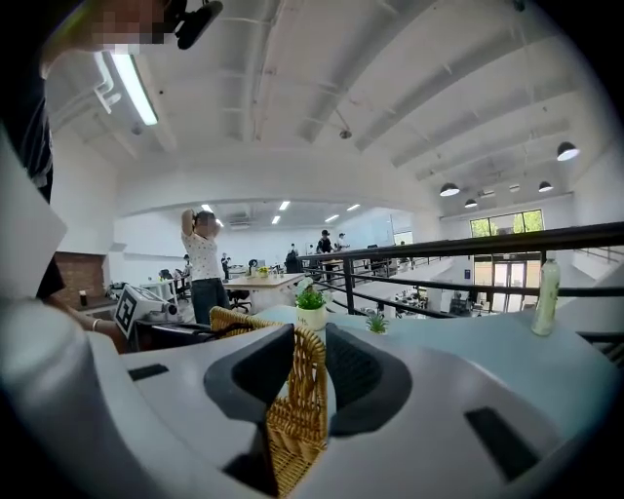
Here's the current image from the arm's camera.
Q: Depth check: is the spot at pixel (355, 256) in front of the spot at pixel (411, 169) from the camera's point of view? (yes/no)
A: Yes.
Q: Quick one: depth of the spot at pixel (340, 174)? Measure in feet.
A: 10.5 feet.
Q: Please report the distance between the lens and the spot at pixel (409, 192). Measure in feet.
A: 13.6 feet.
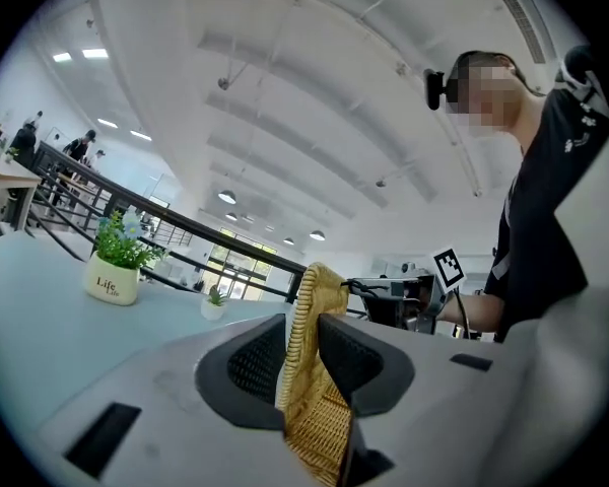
Q: Depth check: is the spot at pixel (402, 218) in front of the spot at pixel (314, 123) from the camera's point of view? (yes/no)
A: No.
Q: Quick one: depth of the spot at pixel (216, 129)? Measure in feet.
A: 10.3 feet.
Q: Please report the distance between the lens and the spot at pixel (427, 201). Measure in feet.
A: 10.4 feet.
